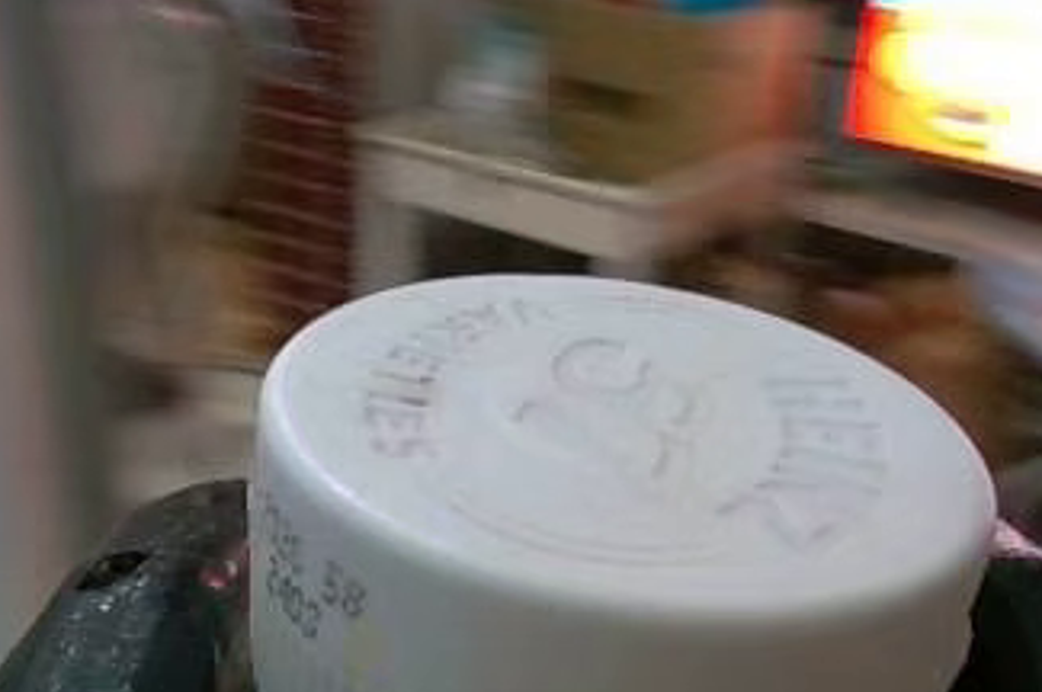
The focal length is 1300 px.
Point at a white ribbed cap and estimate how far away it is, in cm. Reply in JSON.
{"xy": [620, 555], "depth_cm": 5.8}
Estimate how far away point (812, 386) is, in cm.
7.4
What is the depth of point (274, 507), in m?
0.064
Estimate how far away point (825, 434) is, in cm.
6.9
